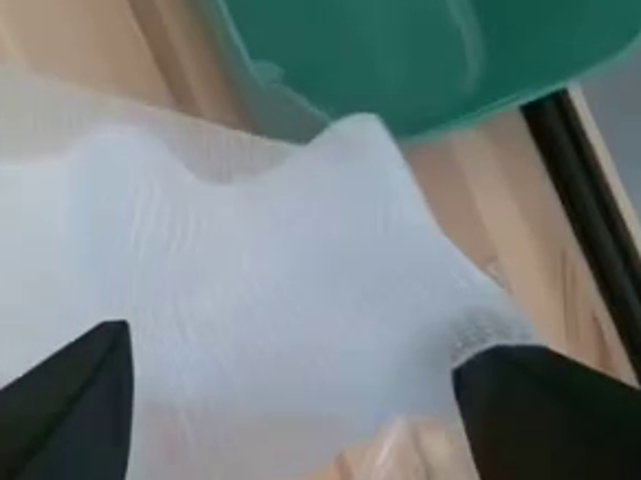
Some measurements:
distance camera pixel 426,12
Around 43.5 centimeters.
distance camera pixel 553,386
Around 8.5 centimeters.
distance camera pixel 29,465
Around 6.1 centimeters.
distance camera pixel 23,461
Around 6.1 centimeters.
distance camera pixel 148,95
Around 38.1 centimeters.
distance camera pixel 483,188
Around 43.6 centimeters.
